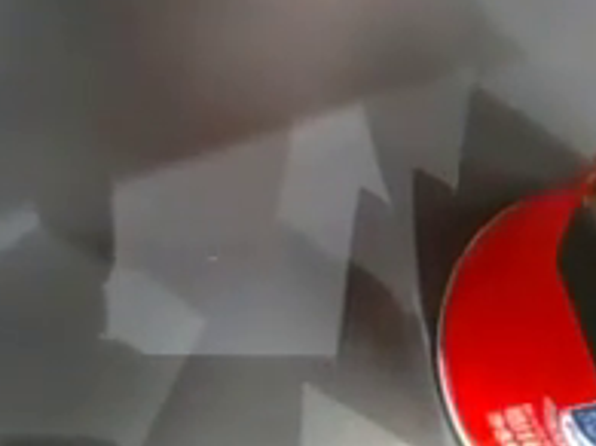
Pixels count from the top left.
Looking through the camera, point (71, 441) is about 16.4cm away.
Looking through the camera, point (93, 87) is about 18.5cm away.
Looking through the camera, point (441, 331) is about 18.6cm away.
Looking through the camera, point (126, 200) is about 17.9cm away.
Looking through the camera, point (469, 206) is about 19.8cm away.
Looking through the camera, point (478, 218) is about 19.8cm away.
